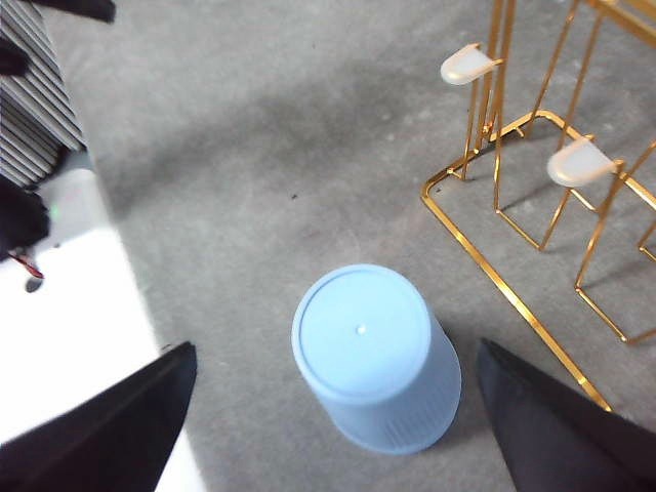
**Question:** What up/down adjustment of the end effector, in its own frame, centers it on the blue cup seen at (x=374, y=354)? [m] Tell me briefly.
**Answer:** It's 0.033 m down.

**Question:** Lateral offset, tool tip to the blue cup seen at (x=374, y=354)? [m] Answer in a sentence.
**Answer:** I need to move sideways to line up with the blue cup seen at (x=374, y=354), and the move is 0.014 m to the right.

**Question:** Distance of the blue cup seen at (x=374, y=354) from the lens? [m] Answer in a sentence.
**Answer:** The blue cup seen at (x=374, y=354) is at a depth of 0.180 m.

